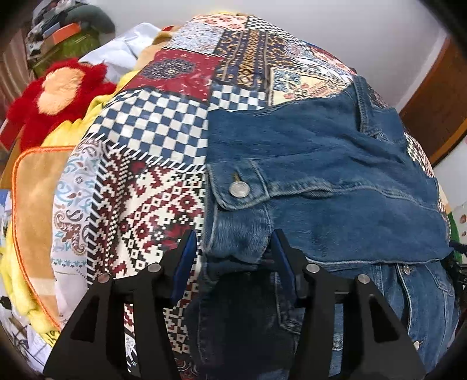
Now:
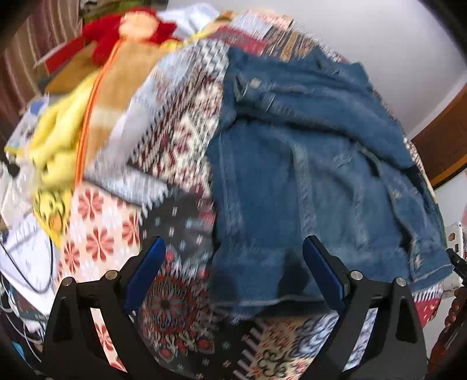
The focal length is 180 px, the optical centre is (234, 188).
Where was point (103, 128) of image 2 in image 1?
[48, 297]
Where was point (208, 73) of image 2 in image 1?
[133, 154]
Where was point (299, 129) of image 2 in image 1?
hidden
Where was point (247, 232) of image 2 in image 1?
out of view
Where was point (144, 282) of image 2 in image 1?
on the gripper
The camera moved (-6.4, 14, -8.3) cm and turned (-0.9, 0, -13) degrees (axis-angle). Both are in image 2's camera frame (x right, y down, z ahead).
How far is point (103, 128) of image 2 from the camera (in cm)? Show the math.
Match in image 1: (48, 297)
Lens distortion: too large to triangulate
Estimated depth ~ 16.4 cm
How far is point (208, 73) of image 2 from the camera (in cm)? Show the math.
Match in image 1: (133, 154)
Lens distortion: too large to triangulate
Estimated depth ~ 27.8 cm
